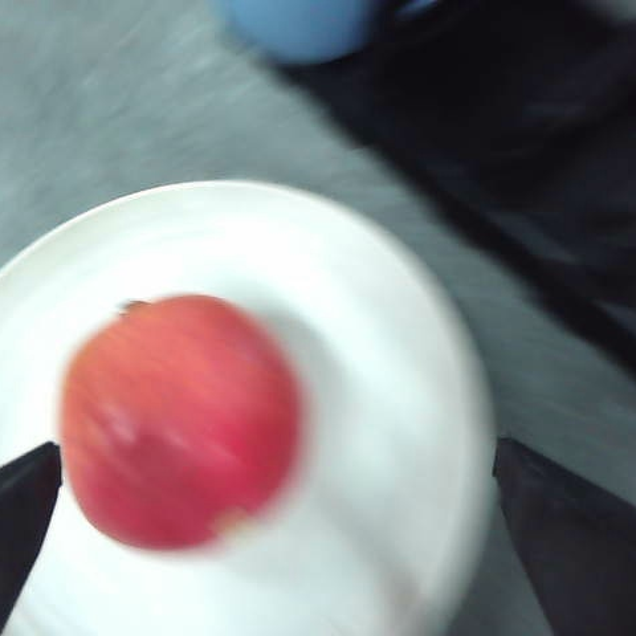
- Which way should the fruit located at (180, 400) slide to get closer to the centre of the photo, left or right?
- right
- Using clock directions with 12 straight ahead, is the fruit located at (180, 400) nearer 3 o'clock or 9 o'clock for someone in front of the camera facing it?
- 3 o'clock
